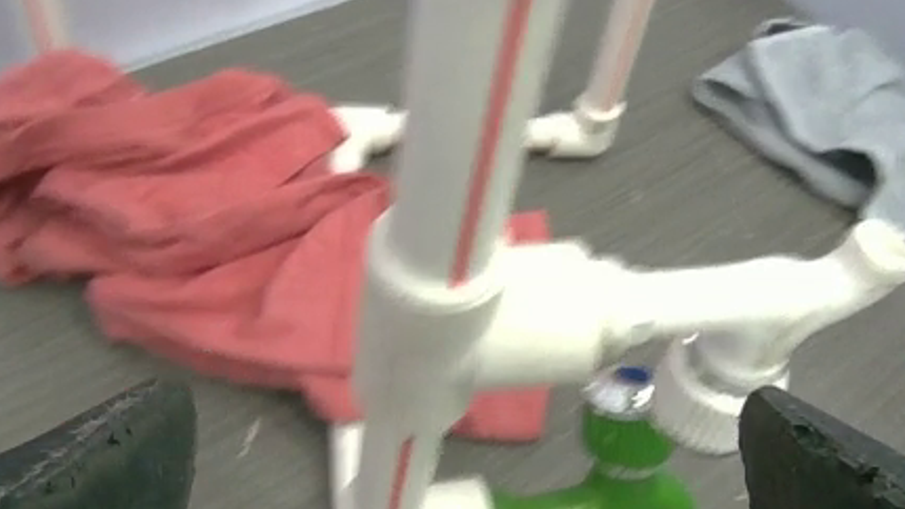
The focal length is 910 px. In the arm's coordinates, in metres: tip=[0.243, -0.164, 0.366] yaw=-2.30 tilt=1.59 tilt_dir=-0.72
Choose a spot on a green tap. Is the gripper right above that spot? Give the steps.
Green tap: at (630, 495)
Going straight down, the gripper lands: below the picture
Error right in the picture ≈ 0.085 m
Error up in the picture ≈ 0.087 m
Picture right, in the arm's axes = (cos(yaw), sin(yaw)) = (cos(-2.30), sin(-2.30)) = (-0.666, -0.746)
Picture up, in the arm's axes = (-sin(yaw), cos(yaw)) = (0.746, -0.666)
Move = error right × picture right + error up × picture up = 0.085 × (-0.666, -0.746) + 0.087 × (0.746, -0.666) = (0.008, -0.121) m
Goal = tip + move = (0.243, -0.164) + (0.008, -0.121) = (0.251, -0.285) m
Distance to move = √(0.008² + (-0.121)²) = 0.121 m
Lined up (within 0.02 m)? 0.121 ≥ 0.02, so no
